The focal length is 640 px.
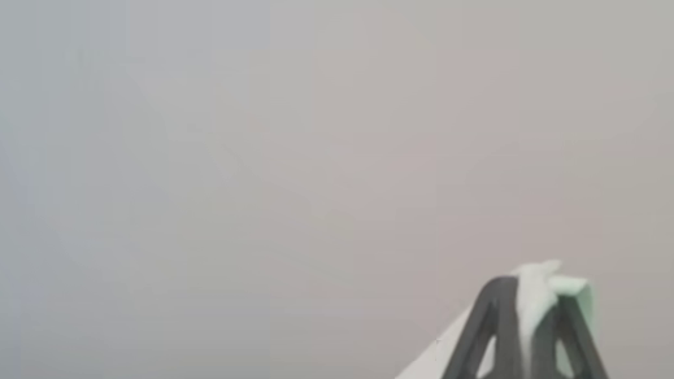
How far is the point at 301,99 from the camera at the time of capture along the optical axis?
58.9cm

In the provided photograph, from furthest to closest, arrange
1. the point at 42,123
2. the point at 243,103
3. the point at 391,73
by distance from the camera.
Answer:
the point at 42,123
the point at 243,103
the point at 391,73

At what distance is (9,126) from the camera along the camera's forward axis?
2.557 ft

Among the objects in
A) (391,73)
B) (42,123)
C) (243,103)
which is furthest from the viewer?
(42,123)

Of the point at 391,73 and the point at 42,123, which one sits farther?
the point at 42,123

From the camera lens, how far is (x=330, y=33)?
1.781ft

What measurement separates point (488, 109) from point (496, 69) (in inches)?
1.32

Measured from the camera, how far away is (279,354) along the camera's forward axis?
781 millimetres

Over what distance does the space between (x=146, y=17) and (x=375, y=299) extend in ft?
1.077

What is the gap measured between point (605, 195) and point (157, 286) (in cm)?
55.1

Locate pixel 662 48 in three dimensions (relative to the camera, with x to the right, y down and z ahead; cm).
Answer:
(21.9, -10.0, 40.5)

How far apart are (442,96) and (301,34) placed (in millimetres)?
127

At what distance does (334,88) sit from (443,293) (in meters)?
0.215

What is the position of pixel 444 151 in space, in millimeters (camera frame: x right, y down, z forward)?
(89, -33, 537)

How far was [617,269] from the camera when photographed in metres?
0.501

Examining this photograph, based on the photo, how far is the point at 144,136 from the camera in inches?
28.04

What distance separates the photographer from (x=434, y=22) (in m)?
0.490

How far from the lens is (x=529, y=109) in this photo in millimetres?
479

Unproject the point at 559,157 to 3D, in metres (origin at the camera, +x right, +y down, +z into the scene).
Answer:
(0.172, -0.027, 0.484)

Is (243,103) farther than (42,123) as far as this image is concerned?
No

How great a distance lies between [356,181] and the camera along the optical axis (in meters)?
0.601

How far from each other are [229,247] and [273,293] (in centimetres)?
6.7
